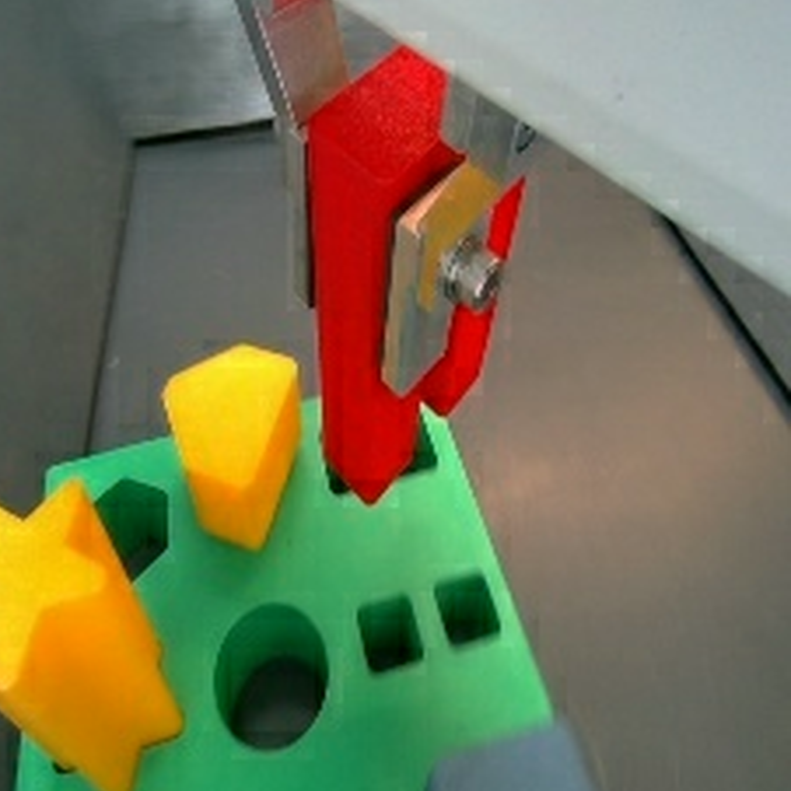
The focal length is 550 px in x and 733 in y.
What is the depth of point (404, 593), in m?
0.270
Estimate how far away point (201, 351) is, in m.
0.428
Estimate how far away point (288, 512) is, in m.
0.294
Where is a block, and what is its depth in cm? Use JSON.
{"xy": [232, 414], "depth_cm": 26.2}
